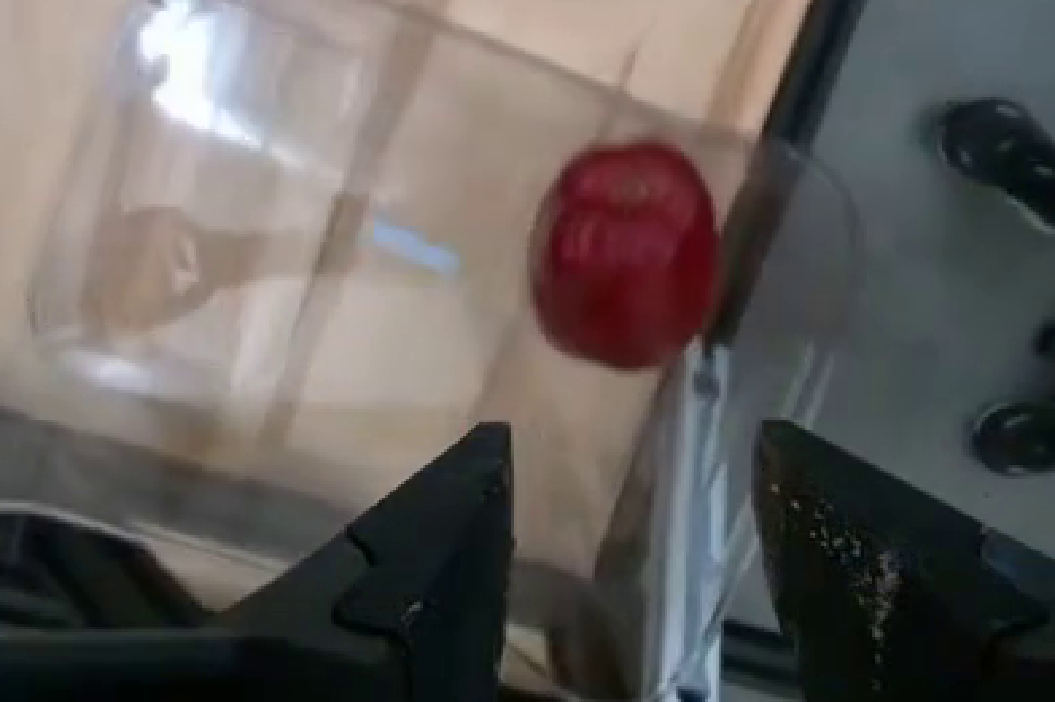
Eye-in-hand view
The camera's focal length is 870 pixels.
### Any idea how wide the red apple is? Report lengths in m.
0.059 m

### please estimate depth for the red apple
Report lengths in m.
0.265 m

